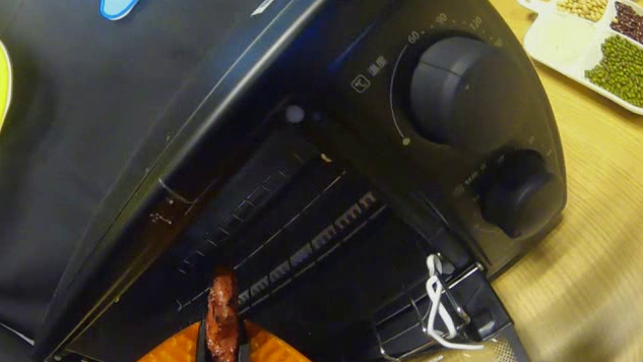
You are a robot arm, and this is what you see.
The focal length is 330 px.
What's the depth to the electric oven near (x=376, y=122)? Give it in inches. Answer: About 3.6 in from the camera.
What's the depth to the meat strip near (x=223, y=320)? Give it in inches. Answer: About 4.3 in from the camera.
What's the depth to point (x=75, y=153)? Give it in inches. Answer: About 16.2 in from the camera.
